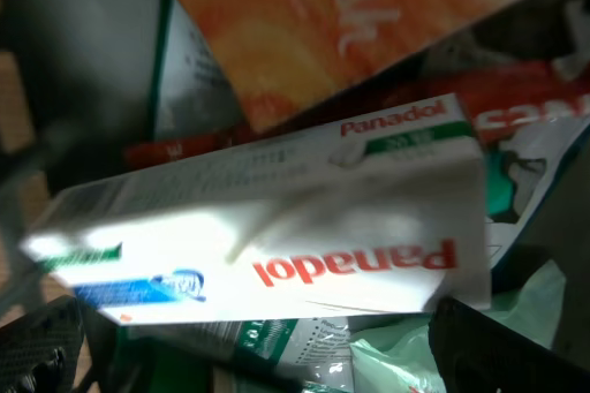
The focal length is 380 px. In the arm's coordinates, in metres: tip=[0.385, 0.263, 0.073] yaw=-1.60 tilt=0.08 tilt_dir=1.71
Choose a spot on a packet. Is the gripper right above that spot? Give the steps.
Packet: pixel (312, 224)
Going straight down, the gripper lands at: (251, 302)
Error right in the image: about 0.014 m
Error up in the image: about 0.027 m
Image right, in the arm's axes = (cos(yaw), sin(yaw)) = (cos(-1.60), sin(-1.60)) = (-0.029, -1.000)
Image up, in the arm's axes = (-sin(yaw), cos(yaw)) = (1.000, -0.029)
Move = error right * image right + error up * image up = 0.014 * (-0.029, -1.000) + 0.027 * (1.000, -0.029) = (0.027, -0.015) m
Target = tip + move = (0.385, 0.263) + (0.027, -0.015) = (0.412, 0.248) m
Distance to move = sqrt(0.027^2 + (-0.015)^2) = 0.031 m
Lined up (within 0.02 m)? 0.031 >= 0.02, so no
